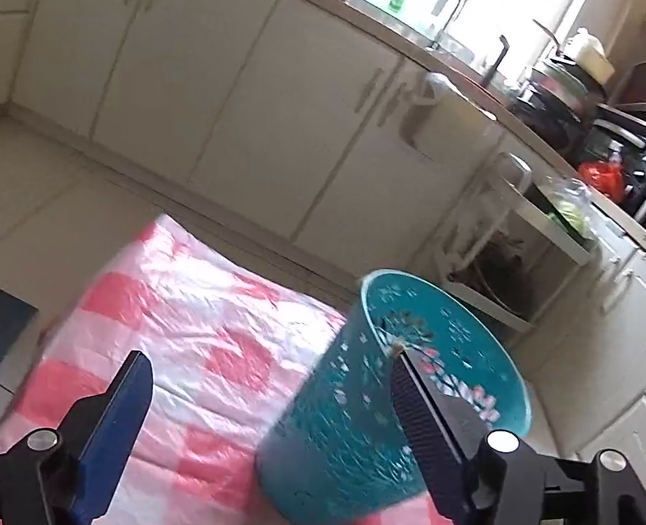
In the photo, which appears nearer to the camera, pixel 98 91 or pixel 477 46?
pixel 98 91

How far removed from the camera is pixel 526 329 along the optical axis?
3.892ft

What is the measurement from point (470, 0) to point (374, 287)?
1754 mm

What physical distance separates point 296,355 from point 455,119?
2.723 feet

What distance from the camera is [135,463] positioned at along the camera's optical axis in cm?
22.4

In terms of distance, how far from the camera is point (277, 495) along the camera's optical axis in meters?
0.253

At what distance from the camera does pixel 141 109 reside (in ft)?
3.642

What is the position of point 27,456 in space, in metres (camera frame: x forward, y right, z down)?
(0.058, -0.055, 0.038)

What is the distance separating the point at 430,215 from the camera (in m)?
1.268

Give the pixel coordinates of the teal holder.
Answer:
(397, 406)

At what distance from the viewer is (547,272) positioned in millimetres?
1219

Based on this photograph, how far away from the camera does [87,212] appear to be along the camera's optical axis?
1.018 metres

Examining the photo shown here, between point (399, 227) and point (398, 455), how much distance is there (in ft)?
3.737

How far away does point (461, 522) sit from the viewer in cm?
6.6

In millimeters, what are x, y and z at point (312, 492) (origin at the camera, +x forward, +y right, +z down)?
(234, -3, 144)

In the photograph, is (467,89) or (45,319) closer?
(45,319)

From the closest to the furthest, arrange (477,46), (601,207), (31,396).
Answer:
(31,396) → (601,207) → (477,46)

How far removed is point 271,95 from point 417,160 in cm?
46.2
